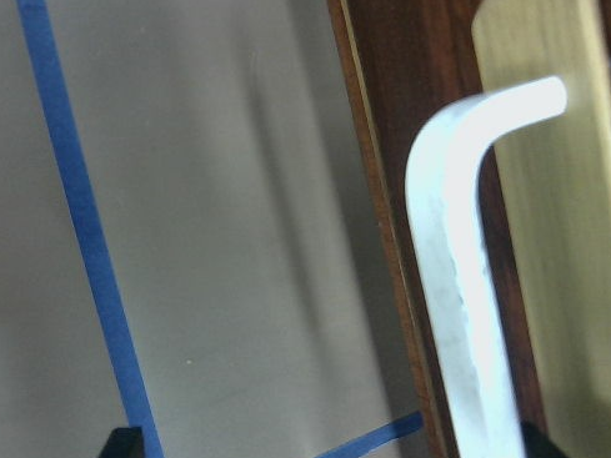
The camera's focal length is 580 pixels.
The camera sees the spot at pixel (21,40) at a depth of 20.9 cm.
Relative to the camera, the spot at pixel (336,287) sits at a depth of 27.6 cm.
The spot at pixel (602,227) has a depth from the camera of 13.3 cm.
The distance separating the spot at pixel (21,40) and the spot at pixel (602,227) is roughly 20.0 cm.
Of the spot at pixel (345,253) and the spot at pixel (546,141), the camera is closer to the spot at pixel (546,141).
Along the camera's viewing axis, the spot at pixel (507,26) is 14.5 cm out.
